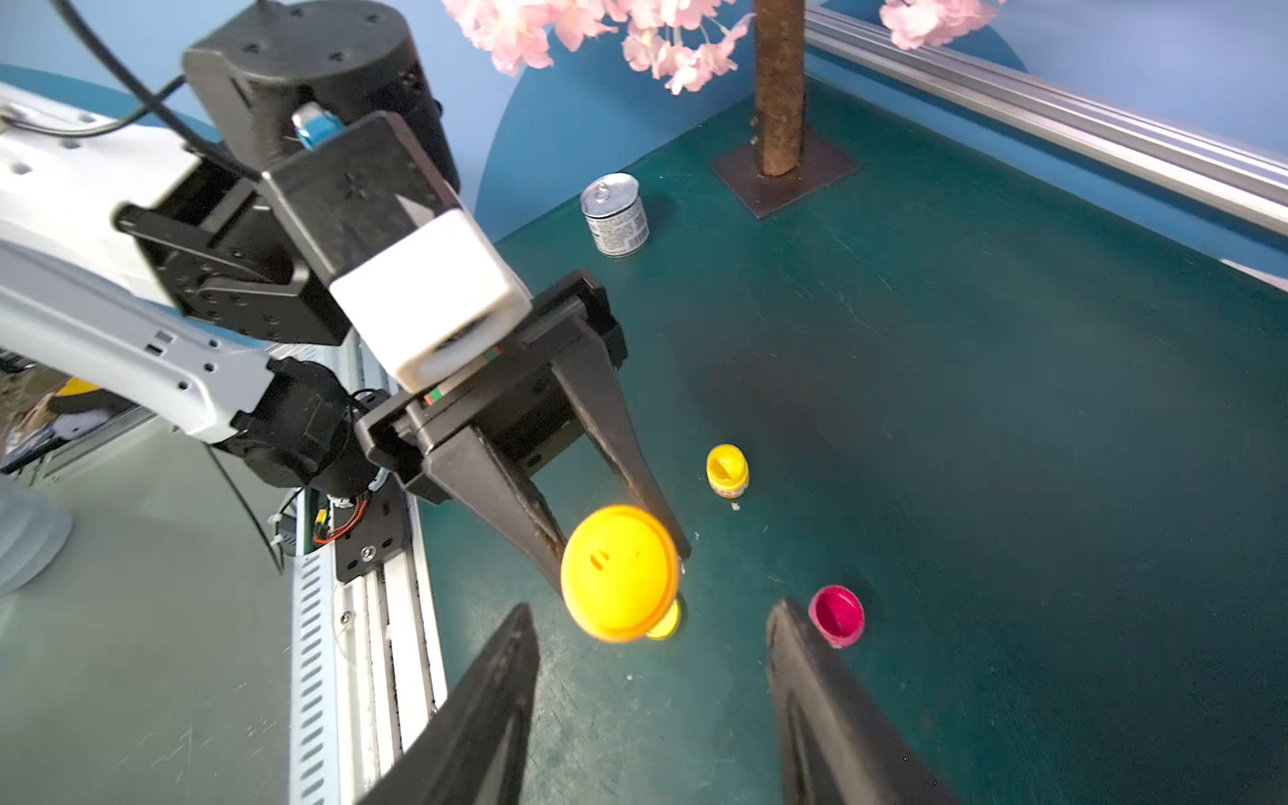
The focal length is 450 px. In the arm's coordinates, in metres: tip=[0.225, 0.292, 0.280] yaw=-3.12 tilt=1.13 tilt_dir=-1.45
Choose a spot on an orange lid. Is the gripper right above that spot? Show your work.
Orange lid: pixel (619, 571)
Where the gripper would land: (734, 715)
Gap right in the image ~ -0.013 m
Gap up in the image ~ 0.019 m
Image right, in the arm's axes = (cos(yaw), sin(yaw)) = (cos(-3.12), sin(-3.12)) = (-1.000, -0.022)
Image up, in the arm's axes = (-sin(yaw), cos(yaw)) = (0.022, -1.000)
Move = gap right * image right + gap up * image up = -0.013 * (-1.000, -0.022) + 0.019 * (0.022, -1.000) = (0.013, -0.019) m
Target = tip + move = (0.225, 0.292) + (0.013, -0.019) = (0.238, 0.273) m
Distance to move = sqrt(0.013**2 + (-0.019)**2) = 0.023 m
Lined up (within 0.02 m)? 0.023 >= 0.02, so no
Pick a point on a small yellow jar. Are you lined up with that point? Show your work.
Small yellow jar: pixel (728, 471)
Where the gripper would land: (734, 715)
Gap right in the image ~ 0.014 m
Gap up in the image ~ 0.150 m
Image right, in the arm's axes = (cos(yaw), sin(yaw)) = (cos(-3.12), sin(-3.12)) = (-1.000, -0.022)
Image up, in the arm's axes = (-sin(yaw), cos(yaw)) = (0.022, -1.000)
Move = gap right * image right + gap up * image up = 0.014 * (-1.000, -0.022) + 0.150 * (0.022, -1.000) = (-0.011, -0.150) m
Target = tip + move = (0.225, 0.292) + (-0.011, -0.150) = (0.214, 0.142) m
Distance to move = sqrt((-0.011)**2 + (-0.150)**2) = 0.150 m
Lined up (within 0.02 m)? 0.150 >= 0.02, so no
